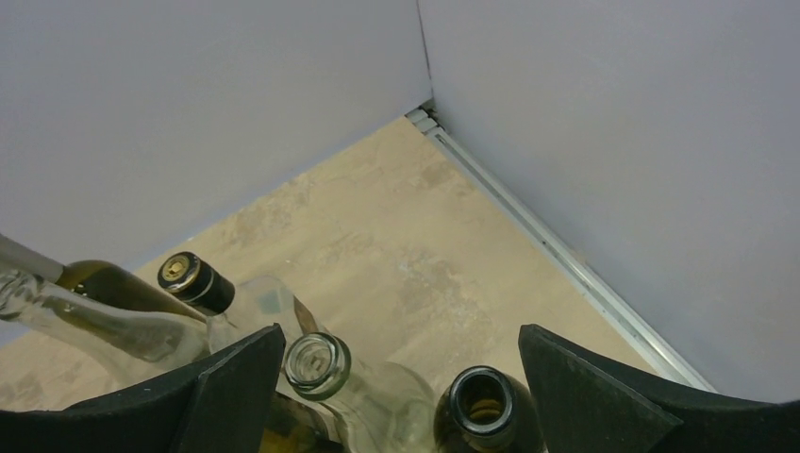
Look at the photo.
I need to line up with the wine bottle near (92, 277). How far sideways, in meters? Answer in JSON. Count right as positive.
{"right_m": -0.286}

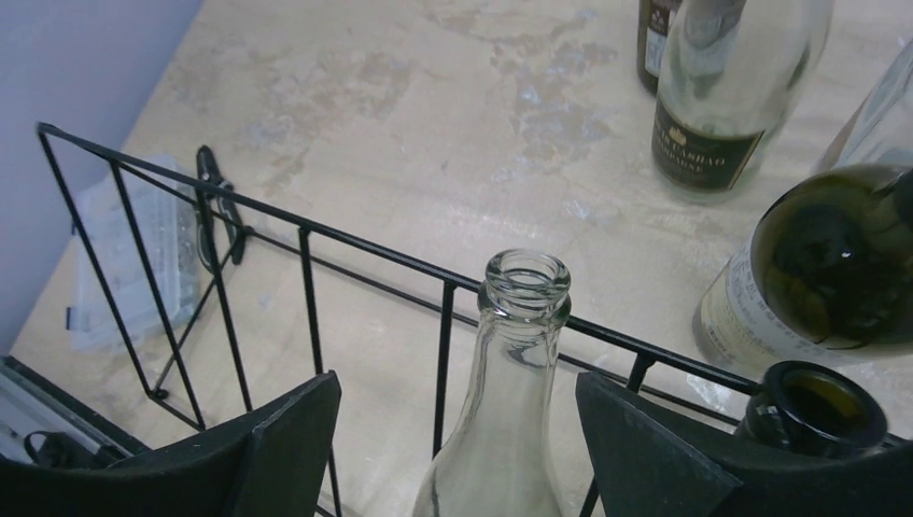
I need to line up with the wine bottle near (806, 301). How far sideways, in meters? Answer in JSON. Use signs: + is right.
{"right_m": 0.130}

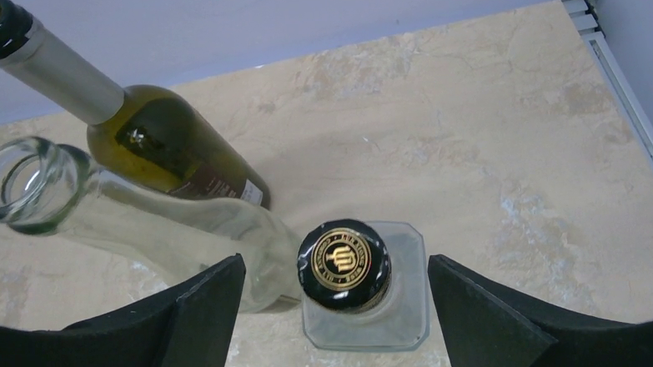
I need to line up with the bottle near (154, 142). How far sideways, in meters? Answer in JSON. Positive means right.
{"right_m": -0.117}

